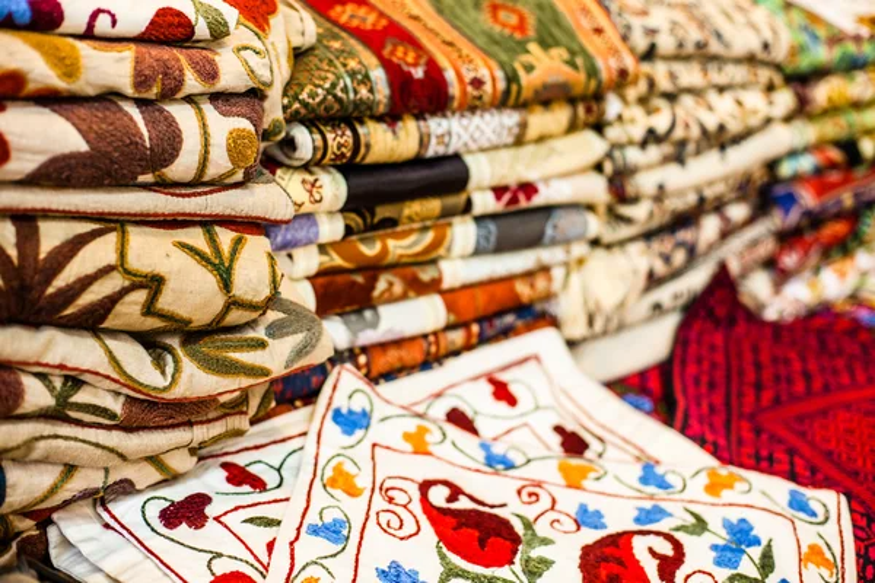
### What's the camera's distance to the suzani textile at (429, 133)?
A: 1.50 m B: 2.60 m
A: 1.50 m

### Judging from the image, how far is the folded fabric at (438, 210) from the suzani textile at (429, 133)?
A: 0.18 m B: 0.10 m
B: 0.10 m

